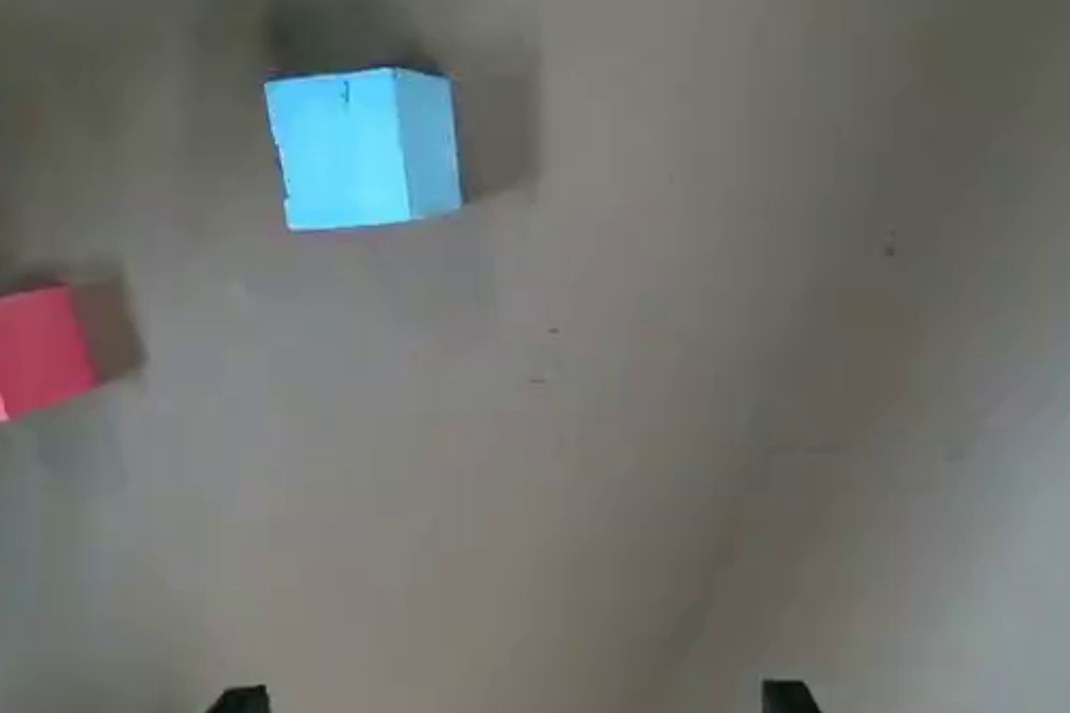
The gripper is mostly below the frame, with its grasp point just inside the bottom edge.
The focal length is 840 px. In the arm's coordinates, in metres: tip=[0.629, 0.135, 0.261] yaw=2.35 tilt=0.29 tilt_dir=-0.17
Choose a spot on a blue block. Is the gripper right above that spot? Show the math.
Blue block: at (364, 136)
Spot straight below the gripper: (680, 363)
Offset right in the image ≈ -0.126 m
Offset up in the image ≈ 0.105 m
Image right, in the arm's axes = (cos(yaw), sin(yaw)) = (cos(2.35), sin(2.35)) = (-0.703, 0.711)
Image up, in the arm's axes = (-sin(yaw), cos(yaw)) = (-0.711, -0.703)
Move = offset right * image right + offset up * image up = -0.126 * (-0.703, 0.711) + 0.105 * (-0.711, -0.703) = (0.014, -0.163) m
Goal = tip + move = (0.629, 0.135) + (0.014, -0.163) = (0.643, -0.028) m
Length of the move = sqrt(0.014^2 + (-0.163)^2) = 0.164 m
Lined up (within 0.02 m)? 0.164 >= 0.02, so no
